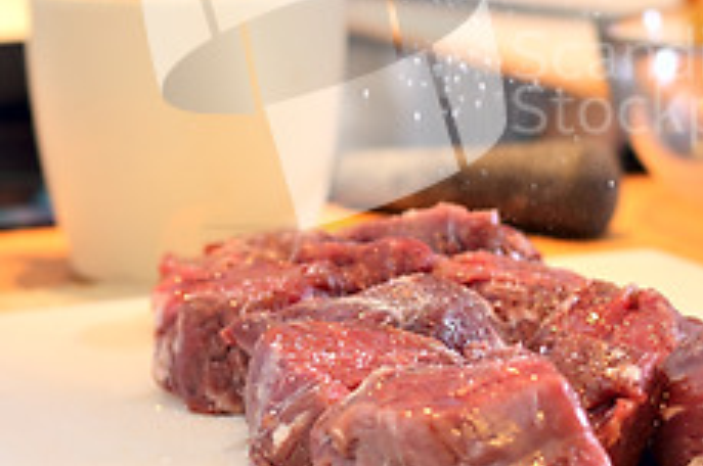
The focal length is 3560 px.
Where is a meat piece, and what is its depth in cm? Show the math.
Position in the image: (465, 455)
Opposite edges: (314, 449), (609, 461)
Apparent span = √((609 − 314)² + (461 − 449)²) = 295 px
Actual span ≈ 8.9 cm
Depth = focal length × actual span / apparent span = 3560 × 8.9 / 295 = 107.4 cm
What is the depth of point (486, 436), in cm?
107.1
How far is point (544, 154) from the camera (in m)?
1.443
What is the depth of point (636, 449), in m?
1.133
